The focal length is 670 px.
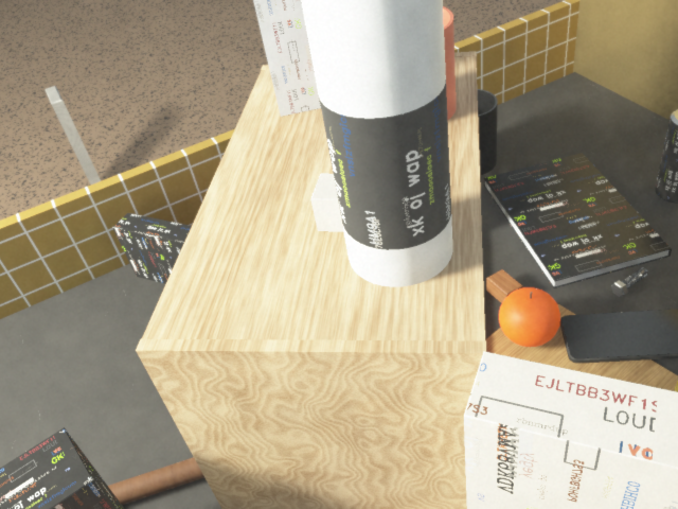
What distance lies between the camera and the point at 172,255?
0.95 metres

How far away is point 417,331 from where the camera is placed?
0.50m

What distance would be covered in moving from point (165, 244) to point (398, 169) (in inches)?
21.90

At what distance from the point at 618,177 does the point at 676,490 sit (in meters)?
0.73

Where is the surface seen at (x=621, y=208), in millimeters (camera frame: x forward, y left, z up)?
(966, -409, 67)

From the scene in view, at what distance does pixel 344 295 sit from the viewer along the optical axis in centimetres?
53.7

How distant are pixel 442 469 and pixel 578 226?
1.630 ft

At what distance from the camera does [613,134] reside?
1125 millimetres

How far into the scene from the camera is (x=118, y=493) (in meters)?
0.73

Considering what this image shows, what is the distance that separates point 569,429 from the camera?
0.41 meters

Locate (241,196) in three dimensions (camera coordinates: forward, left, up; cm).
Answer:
(65.6, 9.5, 5.6)

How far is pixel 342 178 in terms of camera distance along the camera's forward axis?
485 mm

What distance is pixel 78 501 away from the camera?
1.811 ft

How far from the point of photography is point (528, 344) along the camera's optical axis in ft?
2.61

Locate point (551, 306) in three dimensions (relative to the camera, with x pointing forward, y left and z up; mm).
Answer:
(787, -250, -62)

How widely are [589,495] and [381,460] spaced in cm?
19.9
